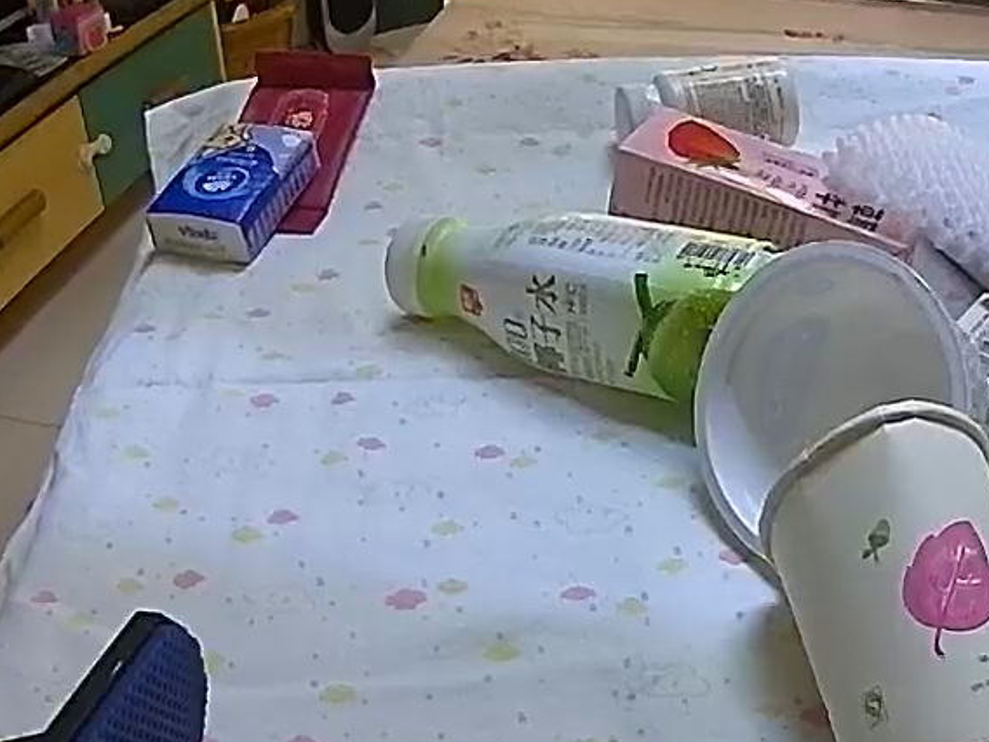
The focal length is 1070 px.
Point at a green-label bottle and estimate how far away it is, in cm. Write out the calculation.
Pixel: (585, 296)
Opposite edges: (548, 374), (591, 214)
Span in the image = √((591 − 548)² + (374 − 214)²) = 166 px
True span ≈ 5.8 cm
Distance from the camera = focal length × true span ÷ span in the image = 1070 × 5.8 ÷ 166 = 37.4 cm
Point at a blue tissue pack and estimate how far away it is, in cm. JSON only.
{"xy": [232, 192], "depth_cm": 45.6}
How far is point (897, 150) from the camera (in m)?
0.42
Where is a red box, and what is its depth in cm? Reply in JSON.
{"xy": [307, 96], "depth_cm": 54.6}
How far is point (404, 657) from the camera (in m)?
0.29
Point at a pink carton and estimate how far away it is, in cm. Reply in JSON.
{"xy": [742, 183], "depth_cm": 41.4}
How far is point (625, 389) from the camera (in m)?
0.37
